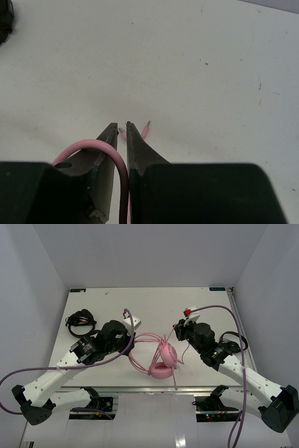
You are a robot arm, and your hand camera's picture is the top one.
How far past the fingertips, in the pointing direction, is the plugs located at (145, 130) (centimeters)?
roughly 12.5 centimeters

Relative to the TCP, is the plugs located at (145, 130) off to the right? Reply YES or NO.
YES

